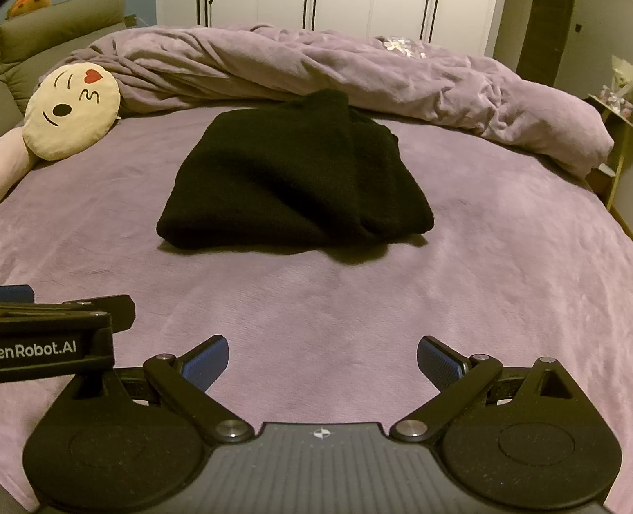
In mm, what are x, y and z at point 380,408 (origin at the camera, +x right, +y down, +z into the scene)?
(48, 115, 209)

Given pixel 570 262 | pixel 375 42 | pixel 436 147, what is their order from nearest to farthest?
1. pixel 570 262
2. pixel 436 147
3. pixel 375 42

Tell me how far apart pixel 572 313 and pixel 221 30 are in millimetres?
893

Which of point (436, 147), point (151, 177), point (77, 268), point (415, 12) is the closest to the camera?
point (77, 268)

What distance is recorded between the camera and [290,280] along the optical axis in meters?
0.291

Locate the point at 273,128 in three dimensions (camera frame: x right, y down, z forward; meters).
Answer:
(-0.055, -0.162, 0.360)

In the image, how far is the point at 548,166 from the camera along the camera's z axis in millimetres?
540

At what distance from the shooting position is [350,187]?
308mm

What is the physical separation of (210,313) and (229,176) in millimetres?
145

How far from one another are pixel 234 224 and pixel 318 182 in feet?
0.310

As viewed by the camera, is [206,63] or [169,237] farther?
[206,63]

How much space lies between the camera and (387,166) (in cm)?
33.4

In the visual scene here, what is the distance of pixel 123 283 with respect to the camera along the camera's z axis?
27.7 cm

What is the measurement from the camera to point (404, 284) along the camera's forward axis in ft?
0.971

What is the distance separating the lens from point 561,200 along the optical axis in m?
0.449

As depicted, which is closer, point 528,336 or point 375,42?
point 528,336

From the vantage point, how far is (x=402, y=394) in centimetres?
21.7

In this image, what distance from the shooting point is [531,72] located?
8.223 feet

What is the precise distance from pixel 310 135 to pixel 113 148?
458mm

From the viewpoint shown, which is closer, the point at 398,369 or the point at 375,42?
the point at 398,369

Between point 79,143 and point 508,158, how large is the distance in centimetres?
94.4

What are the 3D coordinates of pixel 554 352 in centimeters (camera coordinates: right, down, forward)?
(24.9, 9.8, 23.5)

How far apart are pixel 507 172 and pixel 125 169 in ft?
2.284
